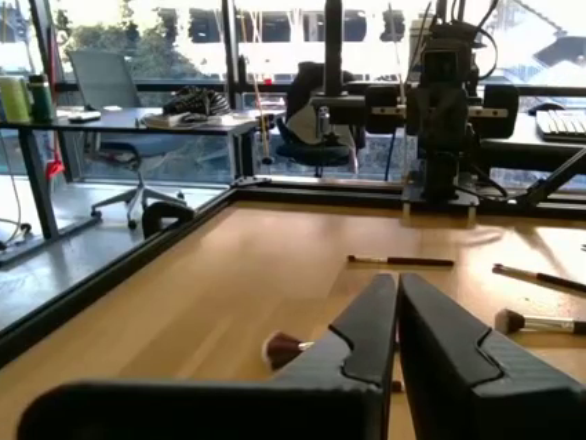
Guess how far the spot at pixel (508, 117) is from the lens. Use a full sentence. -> The spot at pixel (508, 117) appears at a camera distance of 0.509 m.
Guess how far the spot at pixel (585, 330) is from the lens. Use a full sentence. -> The spot at pixel (585, 330) appears at a camera distance of 0.390 m.
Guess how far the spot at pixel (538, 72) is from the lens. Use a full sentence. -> The spot at pixel (538, 72) appears at a camera distance of 2.485 m.
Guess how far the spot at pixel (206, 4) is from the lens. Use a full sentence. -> The spot at pixel (206, 4) appears at a camera distance of 3.141 m.
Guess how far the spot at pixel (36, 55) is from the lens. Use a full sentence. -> The spot at pixel (36, 55) appears at a camera distance of 3.413 m.
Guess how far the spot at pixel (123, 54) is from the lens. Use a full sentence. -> The spot at pixel (123, 54) appears at a camera distance of 3.354 m.
